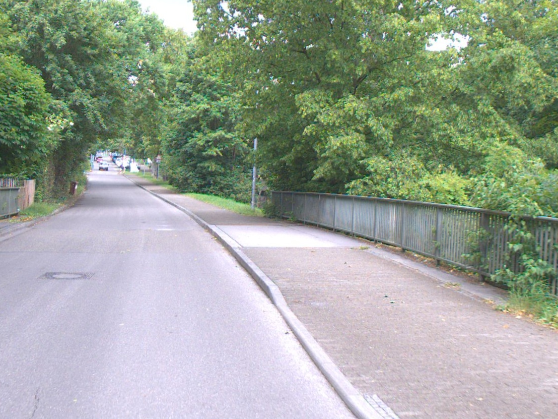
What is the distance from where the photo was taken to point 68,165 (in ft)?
149

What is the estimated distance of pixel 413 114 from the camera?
23.5 meters

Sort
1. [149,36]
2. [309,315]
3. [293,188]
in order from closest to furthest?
[309,315]
[293,188]
[149,36]

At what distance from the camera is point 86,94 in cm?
3878

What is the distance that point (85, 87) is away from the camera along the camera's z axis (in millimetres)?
40114

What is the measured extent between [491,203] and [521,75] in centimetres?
1323

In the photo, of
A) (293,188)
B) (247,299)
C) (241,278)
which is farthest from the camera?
(293,188)

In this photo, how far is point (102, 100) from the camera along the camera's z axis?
128ft

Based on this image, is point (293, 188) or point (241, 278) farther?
point (293, 188)

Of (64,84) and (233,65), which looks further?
(64,84)

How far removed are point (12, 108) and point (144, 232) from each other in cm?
773

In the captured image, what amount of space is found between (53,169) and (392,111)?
21.0 m

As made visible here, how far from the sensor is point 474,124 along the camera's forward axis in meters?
24.3

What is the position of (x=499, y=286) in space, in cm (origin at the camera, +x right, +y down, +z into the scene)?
(299, 99, 1144)

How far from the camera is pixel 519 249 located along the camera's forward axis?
394 inches

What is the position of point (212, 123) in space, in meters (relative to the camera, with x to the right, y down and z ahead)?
(-5.13, -6.28, 62.09)

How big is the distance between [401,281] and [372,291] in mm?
1186

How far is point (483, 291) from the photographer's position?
34.9ft

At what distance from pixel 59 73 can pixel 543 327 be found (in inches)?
1273

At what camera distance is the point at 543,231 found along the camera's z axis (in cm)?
1017

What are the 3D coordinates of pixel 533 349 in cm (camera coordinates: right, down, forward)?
(218, 115, 728)

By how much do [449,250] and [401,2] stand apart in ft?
43.3

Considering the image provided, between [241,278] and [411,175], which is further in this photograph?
[411,175]
